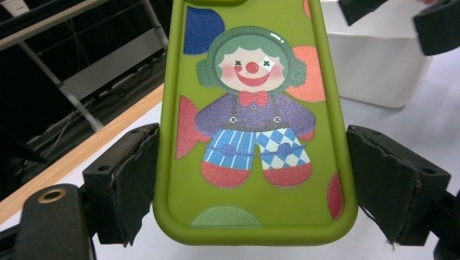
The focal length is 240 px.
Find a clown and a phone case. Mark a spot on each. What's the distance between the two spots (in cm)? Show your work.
Clown: pixel (254, 117), depth: about 9.0 cm
Phone case: pixel (254, 187), depth: about 8.2 cm
Offset across the image: about 2.5 cm
Depth offset = 9.0 - 8.2 = 0.8 cm
Total distance = sqrt(offset across the image^2 + depth offset^2) = sqrt(2.5^2 + 0.8^2) = 2.6 cm
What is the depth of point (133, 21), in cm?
180.5
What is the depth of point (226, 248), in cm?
22.3
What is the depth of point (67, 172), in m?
0.389
